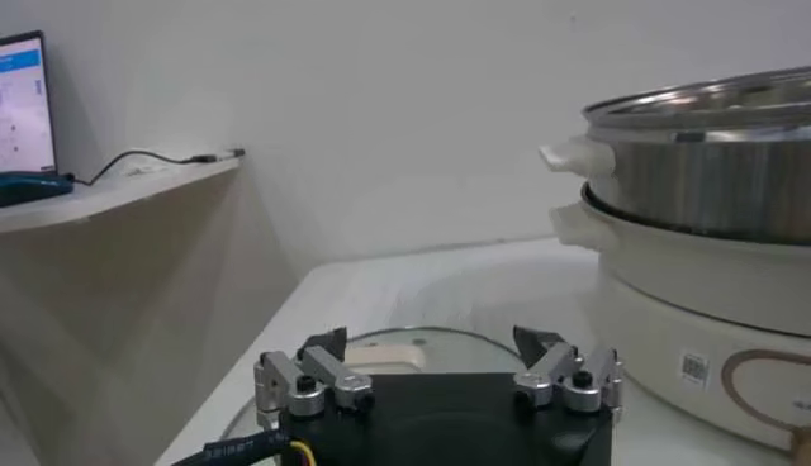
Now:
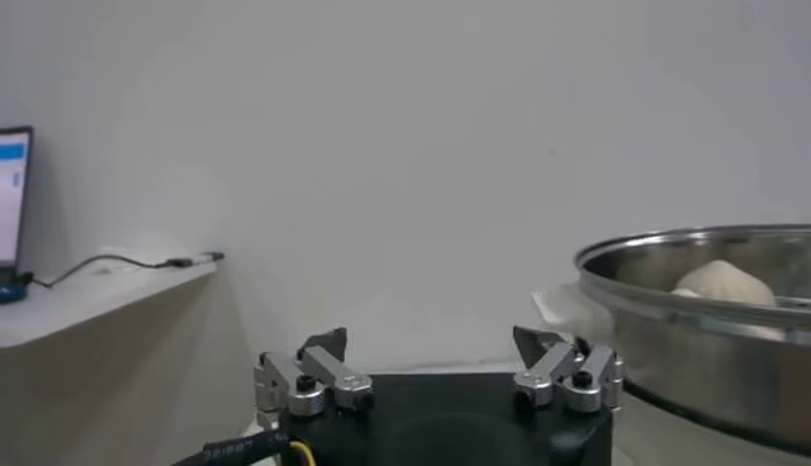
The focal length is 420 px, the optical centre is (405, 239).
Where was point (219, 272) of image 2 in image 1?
[242, 170]
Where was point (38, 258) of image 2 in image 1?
[74, 167]
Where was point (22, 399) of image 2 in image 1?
[86, 296]
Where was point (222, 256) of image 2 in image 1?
[243, 152]
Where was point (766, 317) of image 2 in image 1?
[767, 119]
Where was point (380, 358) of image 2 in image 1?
[402, 246]
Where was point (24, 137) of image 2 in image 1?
[37, 43]
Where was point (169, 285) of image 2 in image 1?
[196, 177]
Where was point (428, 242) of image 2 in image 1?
[444, 128]
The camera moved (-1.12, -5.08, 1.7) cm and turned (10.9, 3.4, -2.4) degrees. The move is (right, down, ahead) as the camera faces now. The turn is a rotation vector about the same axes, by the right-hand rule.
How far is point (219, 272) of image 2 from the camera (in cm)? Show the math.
Same point in image 1: (242, 170)
Lens distortion: small
With the camera's turn undone = (242, 170) rotated by (-10.9, -3.4, 2.4) degrees = (217, 242)
Shift in y = 242 − 272 = -30 px
Pixels from centre = 242 − 239 = 3 px
Depth = (focal length × move down − pixels from centre × move ahead) / shift = (420 × (-5.08) − 3 × 1.7) / (-30) = (-2133.6 − 5.1) / (-30) = -2138.7 / (-30) = 71.3 cm
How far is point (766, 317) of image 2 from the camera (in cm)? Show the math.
Same point in image 1: (767, 119)
Lens distortion: small
With the camera's turn undone = (767, 119) rotated by (-10.9, -3.4, 2.4) degrees = (718, 219)
Shift in y = 219 − 317 = -98 px
Pixels from centre = 219 − 239 = -20 px
Depth = (focal length × move down − pixels from centre × move ahead) / shift = (420 × (-5.08) − (-20) × 1.7) / (-98) = (-2133.6 − (-34)) / (-98) = -2099.6 / (-98) = 21.4 cm
